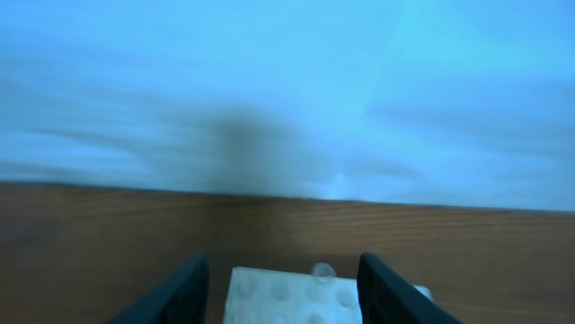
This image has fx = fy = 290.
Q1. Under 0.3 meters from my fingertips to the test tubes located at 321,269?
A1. yes

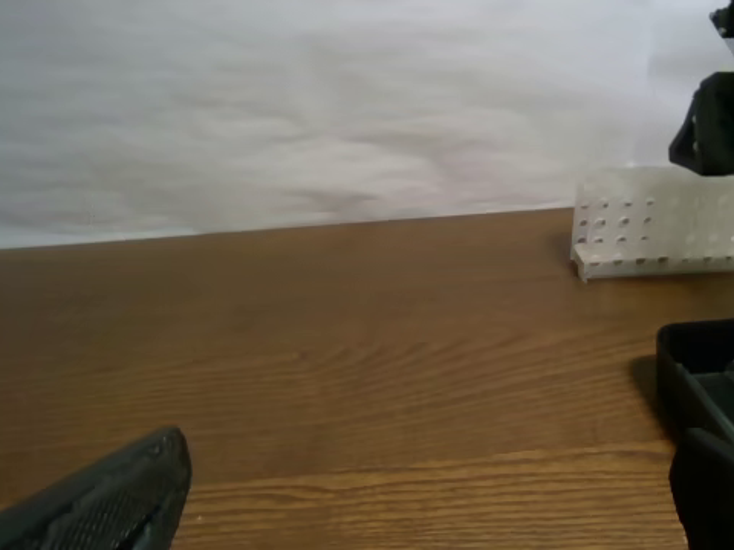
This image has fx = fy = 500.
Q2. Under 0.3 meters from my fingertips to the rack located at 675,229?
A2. no

